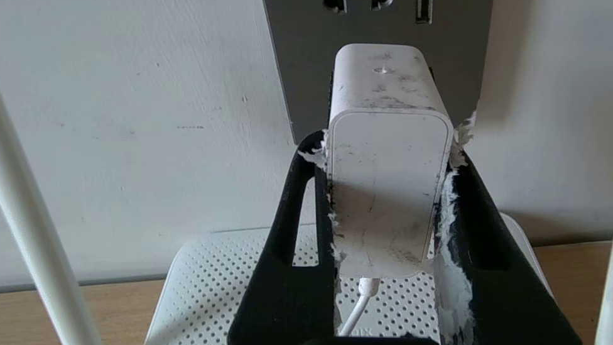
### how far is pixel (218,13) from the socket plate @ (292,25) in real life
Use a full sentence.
The actual distance between the socket plate @ (292,25) and pixel (218,13) is close to 3.2 centimetres.

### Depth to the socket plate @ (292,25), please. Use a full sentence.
The depth of the socket plate @ (292,25) is 15.5 centimetres.

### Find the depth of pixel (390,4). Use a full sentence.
The camera is separated from pixel (390,4) by 15.0 centimetres.

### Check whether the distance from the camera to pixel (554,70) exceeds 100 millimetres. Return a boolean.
true

